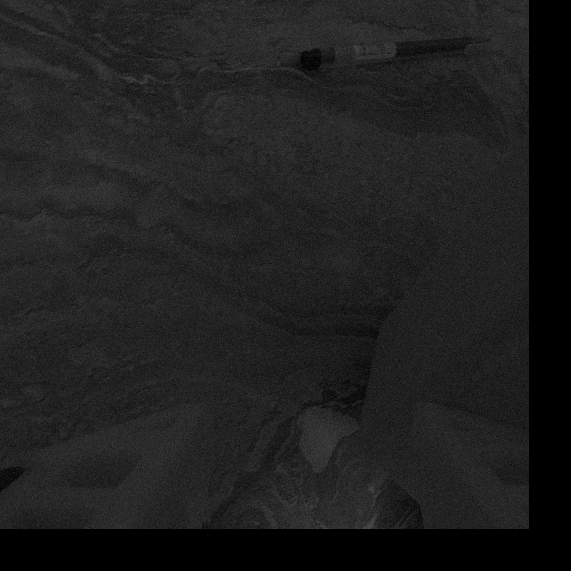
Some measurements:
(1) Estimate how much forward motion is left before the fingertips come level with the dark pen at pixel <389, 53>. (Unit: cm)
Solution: 17.0
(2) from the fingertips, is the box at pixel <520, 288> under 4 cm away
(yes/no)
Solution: no
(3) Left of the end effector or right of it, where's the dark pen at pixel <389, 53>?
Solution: right
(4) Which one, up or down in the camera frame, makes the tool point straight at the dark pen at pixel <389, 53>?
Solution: up
